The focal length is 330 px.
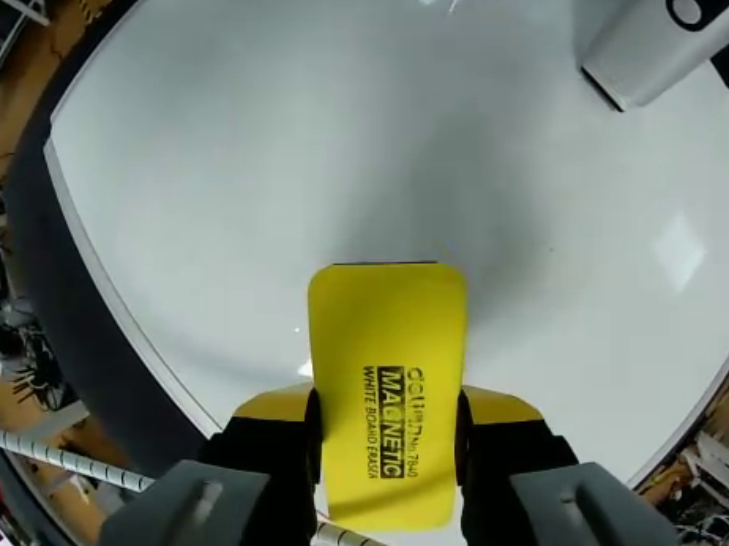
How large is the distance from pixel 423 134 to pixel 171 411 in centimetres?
23.6

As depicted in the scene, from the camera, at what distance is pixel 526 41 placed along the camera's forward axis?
143 millimetres

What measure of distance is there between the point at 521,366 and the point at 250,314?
150 mm

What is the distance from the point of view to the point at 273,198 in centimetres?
16.6

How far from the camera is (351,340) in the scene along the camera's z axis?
0.09m

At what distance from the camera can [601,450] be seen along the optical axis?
0.16m

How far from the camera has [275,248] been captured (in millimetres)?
169

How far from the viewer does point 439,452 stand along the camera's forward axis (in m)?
0.09

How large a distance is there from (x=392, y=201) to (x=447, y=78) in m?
0.07

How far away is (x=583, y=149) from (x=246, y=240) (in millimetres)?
193

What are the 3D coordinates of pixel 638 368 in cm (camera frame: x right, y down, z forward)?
(17.4, 6.7, 15.4)

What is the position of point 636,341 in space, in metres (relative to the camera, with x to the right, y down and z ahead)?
(0.168, 0.048, 0.153)

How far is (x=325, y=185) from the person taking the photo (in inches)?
6.42

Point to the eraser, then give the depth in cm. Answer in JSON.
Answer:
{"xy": [387, 390], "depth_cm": 9.4}

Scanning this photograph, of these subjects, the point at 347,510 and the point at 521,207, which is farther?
the point at 521,207

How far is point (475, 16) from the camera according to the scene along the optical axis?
144 mm

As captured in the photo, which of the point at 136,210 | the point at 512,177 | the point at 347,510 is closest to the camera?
the point at 347,510

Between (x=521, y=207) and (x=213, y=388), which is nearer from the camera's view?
(x=521, y=207)
